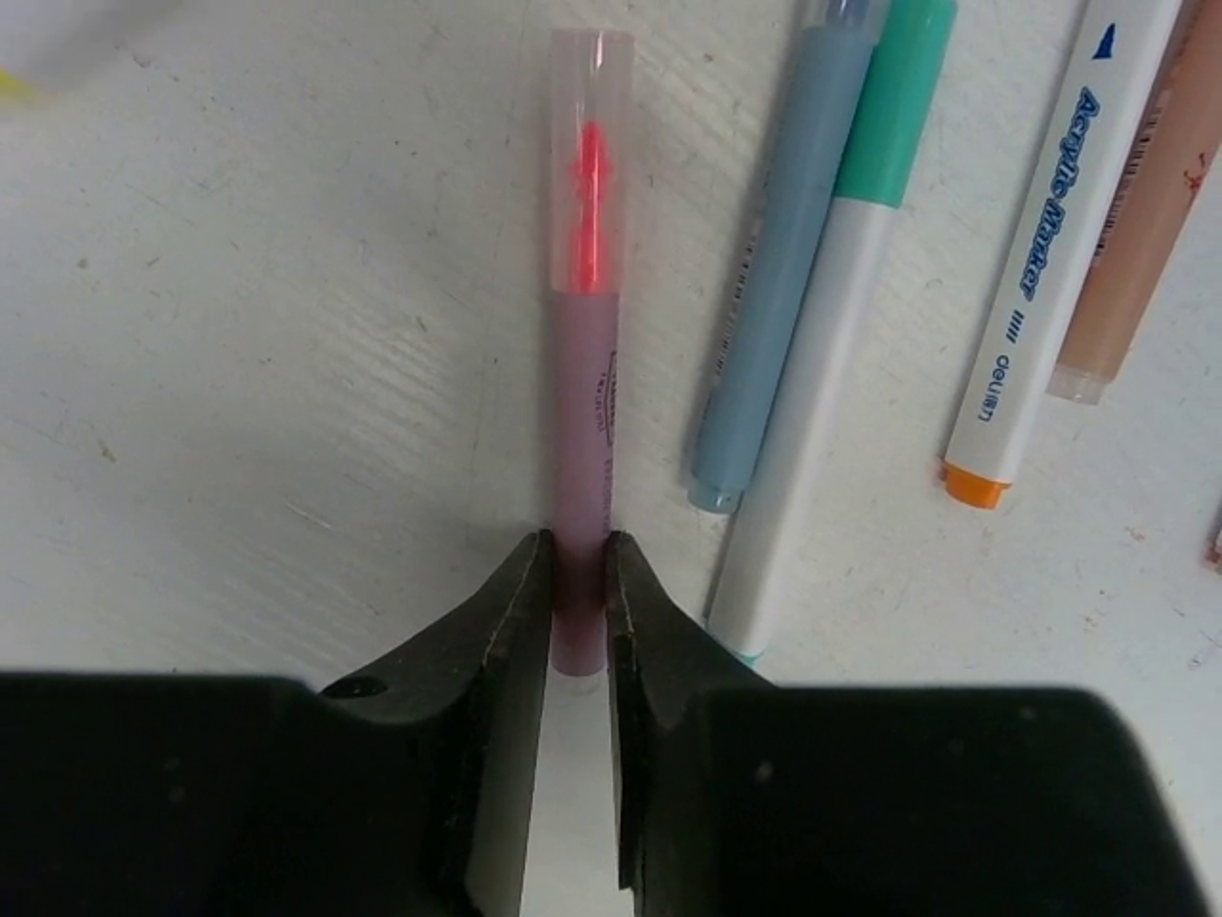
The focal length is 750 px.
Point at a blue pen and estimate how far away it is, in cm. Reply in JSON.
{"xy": [842, 29], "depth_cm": 11.2}
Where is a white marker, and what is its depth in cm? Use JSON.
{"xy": [1127, 33], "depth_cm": 11.3}
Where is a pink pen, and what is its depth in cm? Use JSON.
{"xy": [592, 62], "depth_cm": 11.5}
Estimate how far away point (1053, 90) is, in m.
0.123
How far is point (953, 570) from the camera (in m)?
0.157
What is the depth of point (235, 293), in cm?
12.8
